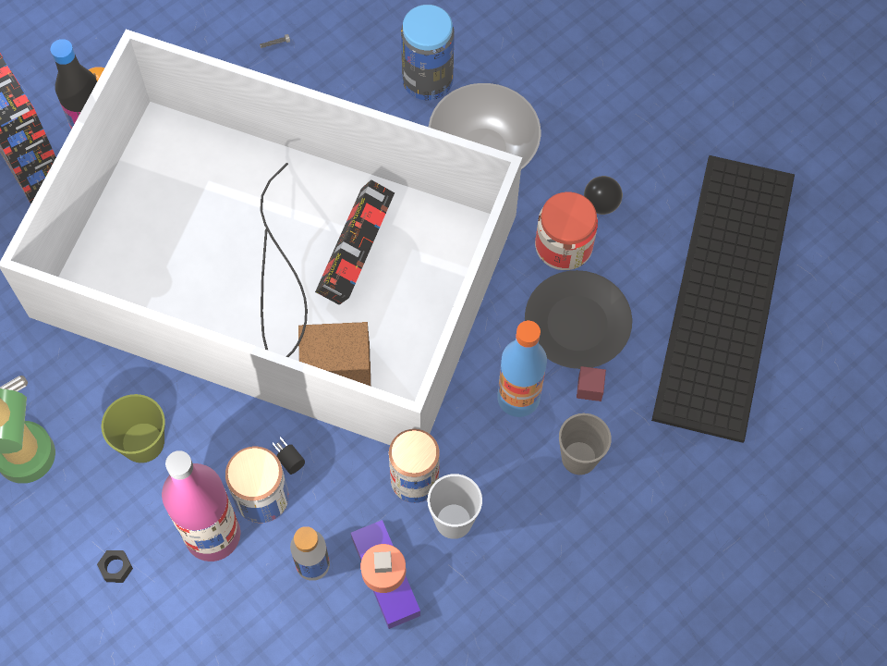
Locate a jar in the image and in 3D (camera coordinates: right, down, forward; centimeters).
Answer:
[427,52], at (-2.3, -40.7, 219.6)

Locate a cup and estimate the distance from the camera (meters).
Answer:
(135, 427), 2.098 meters

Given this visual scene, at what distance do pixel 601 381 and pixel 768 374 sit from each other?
0.806ft

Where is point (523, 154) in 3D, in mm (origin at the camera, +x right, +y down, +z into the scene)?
(119, -267, 2257)

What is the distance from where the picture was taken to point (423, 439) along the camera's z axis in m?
1.969

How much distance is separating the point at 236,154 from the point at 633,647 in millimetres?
929

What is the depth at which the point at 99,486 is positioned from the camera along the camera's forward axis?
206.8 centimetres

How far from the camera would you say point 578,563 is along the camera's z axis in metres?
2.030

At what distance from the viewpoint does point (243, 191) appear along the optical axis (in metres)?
2.248

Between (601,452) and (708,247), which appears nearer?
(601,452)

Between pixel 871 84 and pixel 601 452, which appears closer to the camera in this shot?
pixel 601 452

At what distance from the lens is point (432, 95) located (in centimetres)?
229.9

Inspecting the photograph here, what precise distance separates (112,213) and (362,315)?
408 mm

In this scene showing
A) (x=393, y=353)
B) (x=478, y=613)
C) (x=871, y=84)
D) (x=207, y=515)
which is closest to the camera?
(x=207, y=515)

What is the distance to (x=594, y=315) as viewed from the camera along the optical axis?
2.171 meters

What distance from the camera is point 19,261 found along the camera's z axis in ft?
6.705

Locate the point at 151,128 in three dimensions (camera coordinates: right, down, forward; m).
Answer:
(-0.442, -0.310, 2.290)

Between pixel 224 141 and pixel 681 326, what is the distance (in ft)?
2.417

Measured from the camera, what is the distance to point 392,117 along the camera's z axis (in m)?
2.107
